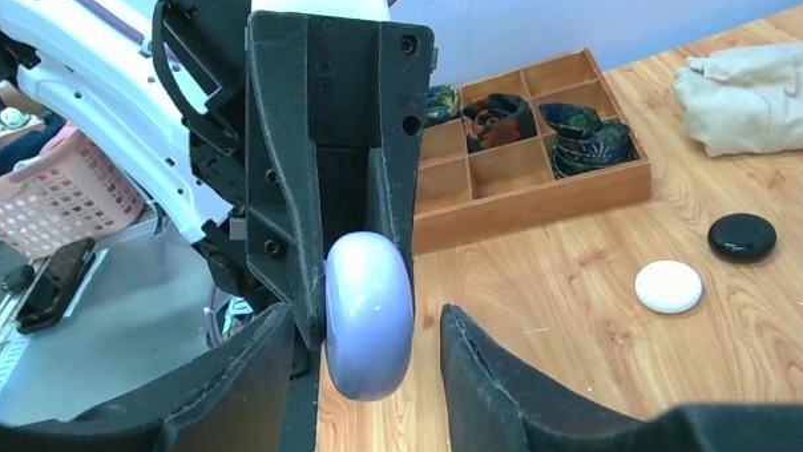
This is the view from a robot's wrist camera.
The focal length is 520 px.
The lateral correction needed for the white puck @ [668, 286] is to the right.
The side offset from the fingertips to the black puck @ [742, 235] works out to 11.9in to the right.
